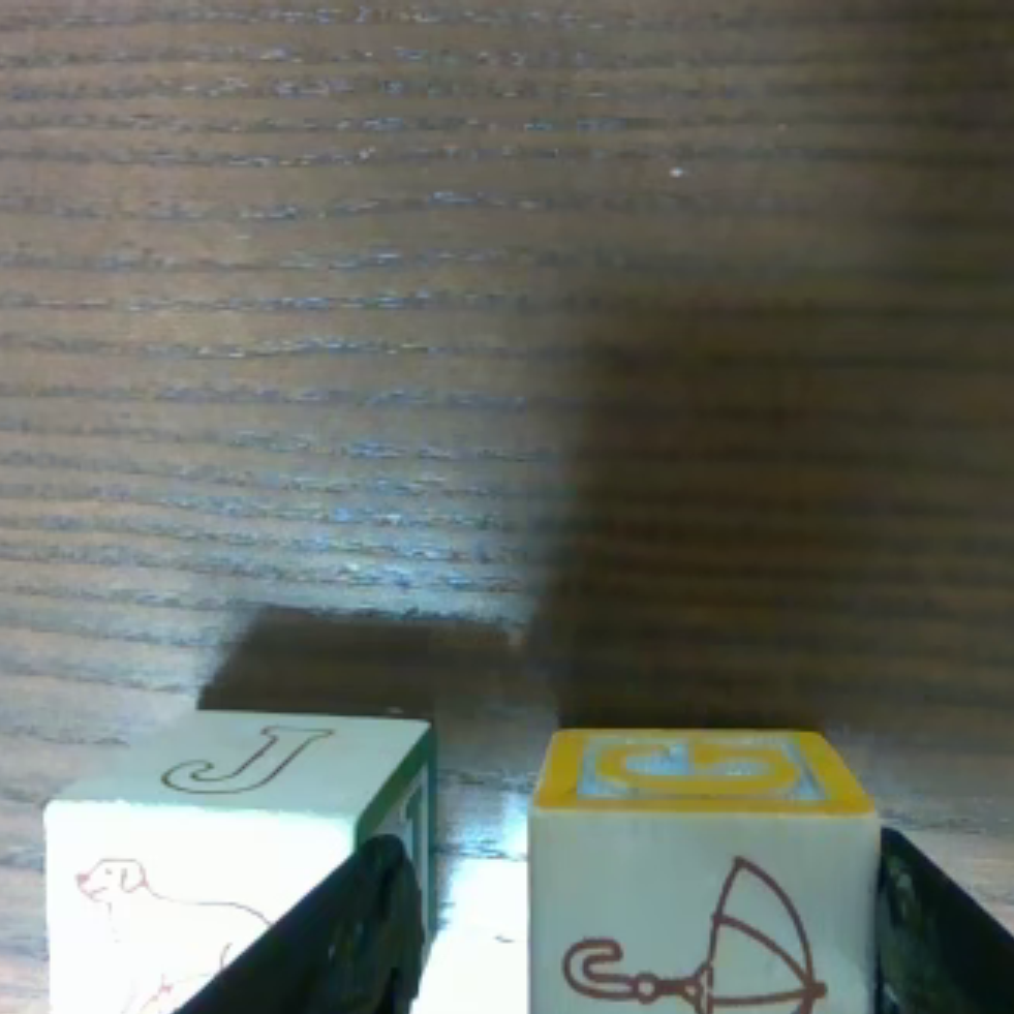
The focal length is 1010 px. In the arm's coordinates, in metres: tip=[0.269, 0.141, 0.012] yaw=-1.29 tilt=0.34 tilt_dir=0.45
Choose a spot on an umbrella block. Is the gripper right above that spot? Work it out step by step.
Umbrella block: at (705, 832)
Going straight down, the gripper lands at: (615, 923)
Gap right in the picture: about 0.008 m
Gap up in the picture: about 0.013 m
Picture right, in the arm's axes = (cos(yaw), sin(yaw)) = (cos(-1.29), sin(-1.29)) = (0.277, -0.961)
Picture up, in the arm's axes = (-sin(yaw), cos(yaw)) = (0.961, 0.277)
Move = gap right * picture right + gap up * picture up = 0.008 * (0.277, -0.961) + 0.013 * (0.961, 0.277) = (0.015, -0.004) m
Goal = tip + move = (0.269, 0.141) + (0.015, -0.004) = (0.284, 0.137) m
Length of the move = sqrt(0.015^2 + (-0.004)^2) = 0.016 m
Lined up (within 0.02 m)? 0.016 < 0.02, so yes
